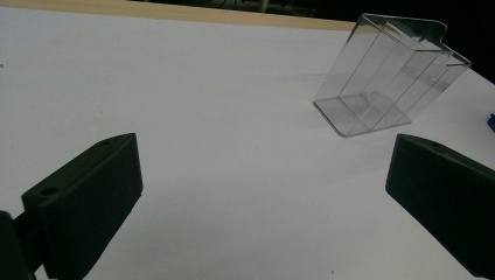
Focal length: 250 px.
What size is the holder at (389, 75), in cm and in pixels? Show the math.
Actual size ≈ 16.0 cm
Opposite edges: (328, 122), (438, 21)
Size in the image = √((438 - 328)² + (122 - 21)²) = 149 px
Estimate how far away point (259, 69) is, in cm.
31.3
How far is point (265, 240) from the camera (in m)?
0.17
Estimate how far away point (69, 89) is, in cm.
21.8
